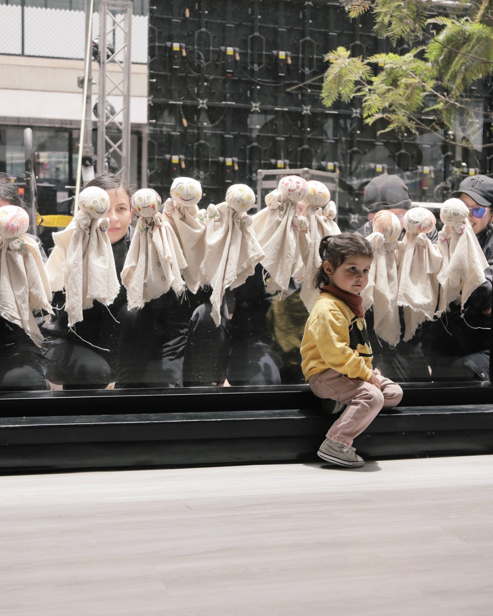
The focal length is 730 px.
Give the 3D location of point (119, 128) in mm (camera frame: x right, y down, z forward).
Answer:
(-417, -589, 2385)

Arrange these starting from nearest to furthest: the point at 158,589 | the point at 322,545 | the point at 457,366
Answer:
the point at 158,589 < the point at 322,545 < the point at 457,366

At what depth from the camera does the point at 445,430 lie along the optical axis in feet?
8.32

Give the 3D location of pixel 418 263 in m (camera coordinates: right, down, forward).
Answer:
(0.63, -0.16, 2.67)

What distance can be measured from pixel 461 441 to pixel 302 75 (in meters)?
1.41

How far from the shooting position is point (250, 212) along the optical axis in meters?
2.53

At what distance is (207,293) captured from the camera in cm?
251

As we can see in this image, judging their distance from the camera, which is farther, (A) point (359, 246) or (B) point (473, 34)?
(B) point (473, 34)

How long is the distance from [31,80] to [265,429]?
1347 millimetres

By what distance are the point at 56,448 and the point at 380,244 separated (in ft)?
4.28

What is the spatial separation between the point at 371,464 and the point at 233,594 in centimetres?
110

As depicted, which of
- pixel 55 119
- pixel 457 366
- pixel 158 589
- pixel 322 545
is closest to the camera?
pixel 158 589

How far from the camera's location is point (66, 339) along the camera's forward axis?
240 cm

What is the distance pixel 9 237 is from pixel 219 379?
2.75ft

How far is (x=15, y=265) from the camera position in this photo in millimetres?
2312

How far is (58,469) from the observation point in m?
2.22

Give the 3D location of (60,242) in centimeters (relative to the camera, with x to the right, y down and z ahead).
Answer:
(-61, -21, 238)

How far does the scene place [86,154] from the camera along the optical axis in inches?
92.5

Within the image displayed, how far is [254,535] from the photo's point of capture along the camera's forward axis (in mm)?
1750

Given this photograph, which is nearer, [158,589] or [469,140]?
[158,589]

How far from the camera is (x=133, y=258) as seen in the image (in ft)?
7.95

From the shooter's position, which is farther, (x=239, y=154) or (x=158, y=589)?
(x=239, y=154)

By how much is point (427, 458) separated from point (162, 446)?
921 millimetres
